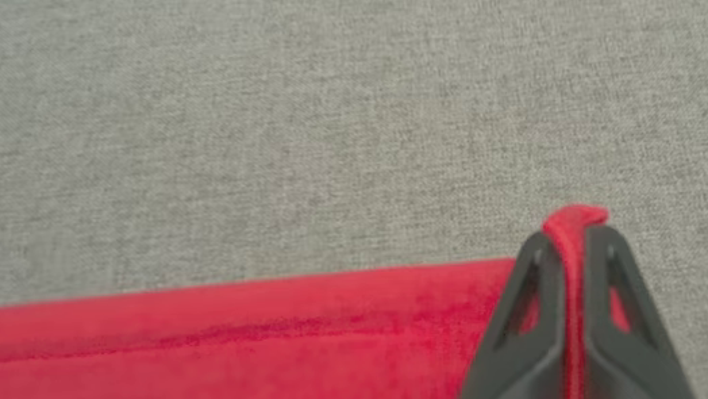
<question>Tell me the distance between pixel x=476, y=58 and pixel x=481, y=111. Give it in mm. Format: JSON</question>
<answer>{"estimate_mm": 19}</answer>
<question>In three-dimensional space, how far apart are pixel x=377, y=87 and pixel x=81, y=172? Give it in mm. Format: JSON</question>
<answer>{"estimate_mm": 78}</answer>
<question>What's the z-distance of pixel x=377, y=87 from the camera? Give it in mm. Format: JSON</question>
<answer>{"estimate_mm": 189}</answer>
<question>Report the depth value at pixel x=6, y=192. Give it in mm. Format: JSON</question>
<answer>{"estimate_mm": 199}</answer>
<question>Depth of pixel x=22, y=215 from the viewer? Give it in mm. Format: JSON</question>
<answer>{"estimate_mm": 194}</answer>
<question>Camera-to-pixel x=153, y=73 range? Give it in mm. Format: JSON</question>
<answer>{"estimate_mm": 208}</answer>
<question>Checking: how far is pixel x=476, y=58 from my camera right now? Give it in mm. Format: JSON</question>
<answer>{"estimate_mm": 187}</answer>
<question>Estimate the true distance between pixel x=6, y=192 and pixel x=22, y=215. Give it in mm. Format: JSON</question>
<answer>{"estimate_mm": 10}</answer>
